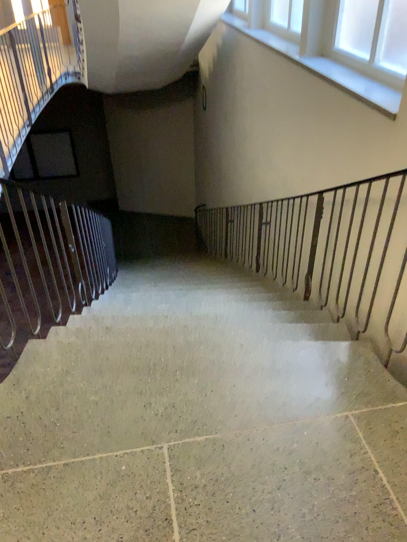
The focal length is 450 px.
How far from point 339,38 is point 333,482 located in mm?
3195

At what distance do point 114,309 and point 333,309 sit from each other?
136cm

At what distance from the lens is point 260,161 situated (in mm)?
4605

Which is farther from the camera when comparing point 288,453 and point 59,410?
point 59,410

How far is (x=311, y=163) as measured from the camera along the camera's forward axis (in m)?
3.52

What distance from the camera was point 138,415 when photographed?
5.78 ft

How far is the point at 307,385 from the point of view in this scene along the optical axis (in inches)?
73.4

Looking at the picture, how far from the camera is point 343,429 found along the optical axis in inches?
66.5

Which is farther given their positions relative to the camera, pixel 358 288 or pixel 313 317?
pixel 313 317

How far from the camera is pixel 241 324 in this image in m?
2.53

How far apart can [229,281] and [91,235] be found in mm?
1250

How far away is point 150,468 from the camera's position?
158 centimetres

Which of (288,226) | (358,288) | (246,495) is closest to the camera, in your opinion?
(246,495)

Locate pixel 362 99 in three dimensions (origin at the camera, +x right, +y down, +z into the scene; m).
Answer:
(0.93, -0.96, 2.62)

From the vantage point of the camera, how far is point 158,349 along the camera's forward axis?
216 cm

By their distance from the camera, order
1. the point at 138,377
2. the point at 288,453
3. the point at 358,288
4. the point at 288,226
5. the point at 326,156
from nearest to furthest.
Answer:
the point at 288,453
the point at 138,377
the point at 358,288
the point at 326,156
the point at 288,226

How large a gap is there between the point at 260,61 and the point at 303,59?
0.91 meters

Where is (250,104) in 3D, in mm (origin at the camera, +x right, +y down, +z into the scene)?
(492, -1672, 4680)

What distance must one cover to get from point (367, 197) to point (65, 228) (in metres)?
1.76

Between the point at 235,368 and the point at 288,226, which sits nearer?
the point at 235,368

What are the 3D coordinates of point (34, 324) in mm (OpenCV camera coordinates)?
(-817, 285, 2191)

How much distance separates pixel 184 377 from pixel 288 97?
2801mm

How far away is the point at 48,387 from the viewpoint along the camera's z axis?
188 centimetres
